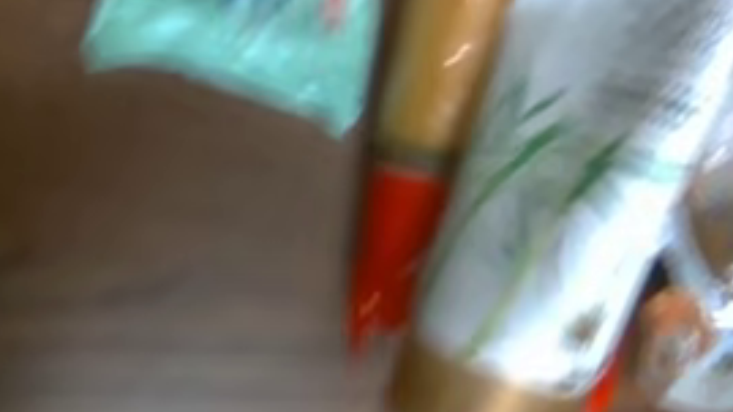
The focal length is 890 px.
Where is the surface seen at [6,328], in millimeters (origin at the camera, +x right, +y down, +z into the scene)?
(-119, 41, 278)

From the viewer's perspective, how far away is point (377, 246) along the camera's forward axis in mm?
264

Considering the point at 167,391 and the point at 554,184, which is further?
the point at 167,391

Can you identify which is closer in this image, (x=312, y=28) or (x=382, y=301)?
(x=312, y=28)

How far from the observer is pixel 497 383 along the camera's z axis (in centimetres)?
21.4

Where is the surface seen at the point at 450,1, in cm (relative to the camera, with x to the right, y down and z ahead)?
(2.1, -5.4, 24.0)

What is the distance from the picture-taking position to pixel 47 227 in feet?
0.894

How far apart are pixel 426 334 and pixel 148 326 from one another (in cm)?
10.4

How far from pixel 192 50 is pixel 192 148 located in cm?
3.8

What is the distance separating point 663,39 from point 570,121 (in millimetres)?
26

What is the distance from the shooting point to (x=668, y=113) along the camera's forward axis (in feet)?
0.680

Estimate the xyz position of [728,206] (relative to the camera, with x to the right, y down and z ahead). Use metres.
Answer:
(0.102, 0.000, 0.274)

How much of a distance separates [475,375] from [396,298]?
0.053m

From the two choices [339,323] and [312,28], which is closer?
[312,28]

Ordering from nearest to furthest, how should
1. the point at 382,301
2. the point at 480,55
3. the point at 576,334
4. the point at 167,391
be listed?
1. the point at 576,334
2. the point at 480,55
3. the point at 382,301
4. the point at 167,391

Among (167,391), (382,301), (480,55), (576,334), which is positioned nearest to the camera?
(576,334)

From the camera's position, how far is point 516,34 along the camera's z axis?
9.15 inches

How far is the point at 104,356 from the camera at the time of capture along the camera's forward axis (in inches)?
11.20

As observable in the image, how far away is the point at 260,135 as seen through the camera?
274 millimetres

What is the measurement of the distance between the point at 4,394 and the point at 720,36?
9.23 inches

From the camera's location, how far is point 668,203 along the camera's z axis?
0.684ft

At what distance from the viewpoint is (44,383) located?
0.284 meters

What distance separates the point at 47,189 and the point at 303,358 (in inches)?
3.94
